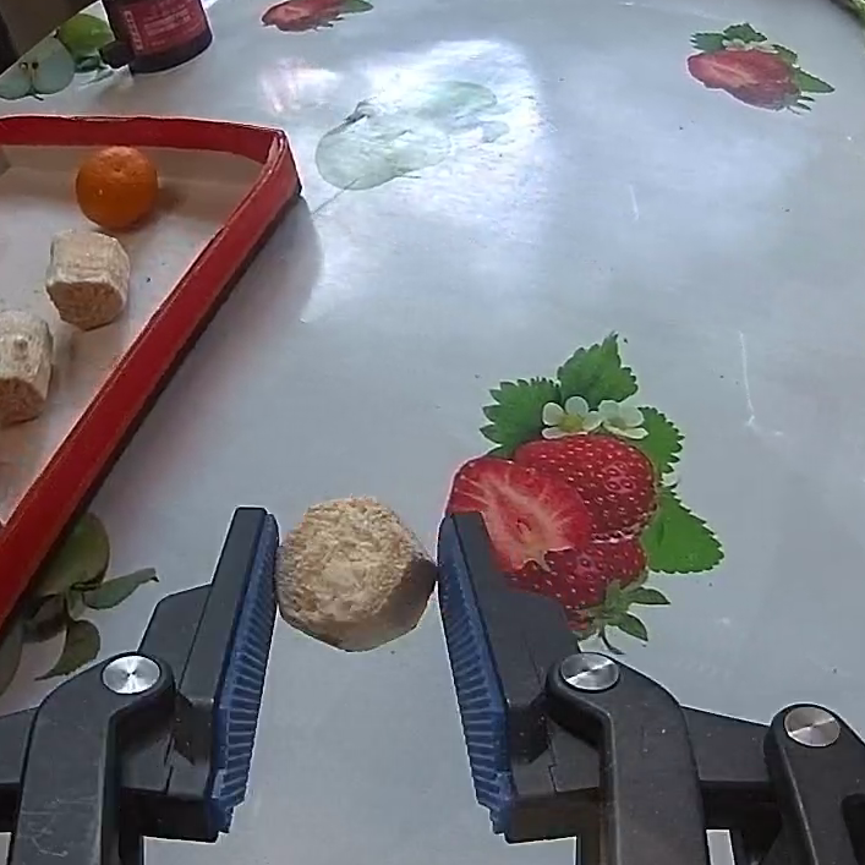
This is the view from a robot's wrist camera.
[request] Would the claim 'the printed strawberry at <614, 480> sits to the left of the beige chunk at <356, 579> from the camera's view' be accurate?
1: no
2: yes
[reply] 1: no
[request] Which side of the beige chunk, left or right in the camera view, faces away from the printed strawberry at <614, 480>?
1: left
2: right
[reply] 1: left
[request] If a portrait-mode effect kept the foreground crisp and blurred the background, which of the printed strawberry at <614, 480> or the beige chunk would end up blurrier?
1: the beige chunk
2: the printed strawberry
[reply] 2: the printed strawberry
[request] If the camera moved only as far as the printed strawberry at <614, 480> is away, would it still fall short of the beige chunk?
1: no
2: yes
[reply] 1: no
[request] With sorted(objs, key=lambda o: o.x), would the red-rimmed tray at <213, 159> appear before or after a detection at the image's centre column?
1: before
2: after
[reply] 1: before
